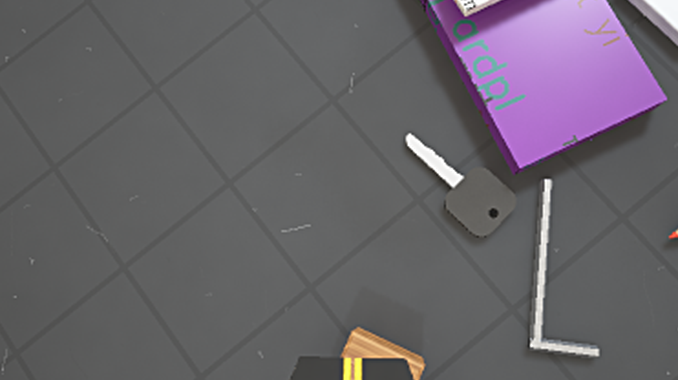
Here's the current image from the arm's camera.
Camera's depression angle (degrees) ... 76°
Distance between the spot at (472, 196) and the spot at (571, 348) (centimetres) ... 7cm
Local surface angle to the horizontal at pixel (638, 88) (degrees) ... 0°
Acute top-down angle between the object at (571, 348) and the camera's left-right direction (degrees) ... 83°
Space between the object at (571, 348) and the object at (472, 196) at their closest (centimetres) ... 1cm
